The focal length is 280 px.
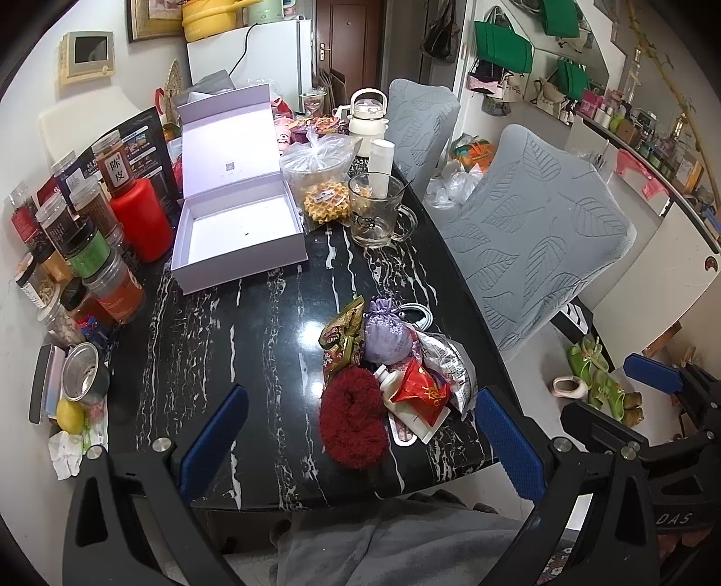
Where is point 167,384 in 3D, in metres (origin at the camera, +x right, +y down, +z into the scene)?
(-0.267, 0.111, 0.307)

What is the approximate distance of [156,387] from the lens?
30.2 cm

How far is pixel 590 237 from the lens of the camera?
14.91 inches

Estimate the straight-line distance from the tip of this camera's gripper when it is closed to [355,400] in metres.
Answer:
0.156

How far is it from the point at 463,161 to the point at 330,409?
2.063 metres

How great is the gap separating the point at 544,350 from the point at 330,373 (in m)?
1.326

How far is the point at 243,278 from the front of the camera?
1.383 ft

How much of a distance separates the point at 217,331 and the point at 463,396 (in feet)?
1.102

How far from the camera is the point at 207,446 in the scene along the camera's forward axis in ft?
0.236

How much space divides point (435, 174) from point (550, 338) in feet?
4.787

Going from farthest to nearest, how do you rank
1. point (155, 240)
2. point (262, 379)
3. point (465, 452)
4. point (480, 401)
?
point (155, 240) > point (262, 379) > point (465, 452) > point (480, 401)

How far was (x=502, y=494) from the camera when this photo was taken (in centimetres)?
78.1

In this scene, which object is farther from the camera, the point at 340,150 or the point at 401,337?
the point at 340,150

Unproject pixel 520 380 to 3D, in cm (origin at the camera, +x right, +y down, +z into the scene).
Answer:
(74.4, 34.5, 108.5)

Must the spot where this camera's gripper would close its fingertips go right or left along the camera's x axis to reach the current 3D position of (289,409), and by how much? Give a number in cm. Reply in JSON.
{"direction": "left", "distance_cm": 8.2}

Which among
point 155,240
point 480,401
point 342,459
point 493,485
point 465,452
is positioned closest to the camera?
point 480,401

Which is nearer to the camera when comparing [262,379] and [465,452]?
[465,452]

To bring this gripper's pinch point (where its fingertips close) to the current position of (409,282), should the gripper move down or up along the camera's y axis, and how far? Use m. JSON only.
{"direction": "up", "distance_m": 0.070}

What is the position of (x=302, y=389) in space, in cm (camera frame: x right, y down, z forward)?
(-6.9, 10.2, 32.3)

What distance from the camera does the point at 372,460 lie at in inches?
9.50

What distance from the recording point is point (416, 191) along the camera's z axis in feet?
2.628

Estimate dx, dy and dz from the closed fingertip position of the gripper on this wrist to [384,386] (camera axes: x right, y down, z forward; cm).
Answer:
(2.8, 5.5, 16.4)

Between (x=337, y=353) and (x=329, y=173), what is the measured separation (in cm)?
35.9

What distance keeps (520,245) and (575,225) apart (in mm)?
145

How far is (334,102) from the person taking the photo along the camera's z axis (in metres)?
0.993

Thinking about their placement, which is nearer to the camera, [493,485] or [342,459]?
[342,459]

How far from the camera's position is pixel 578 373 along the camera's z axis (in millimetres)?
1051
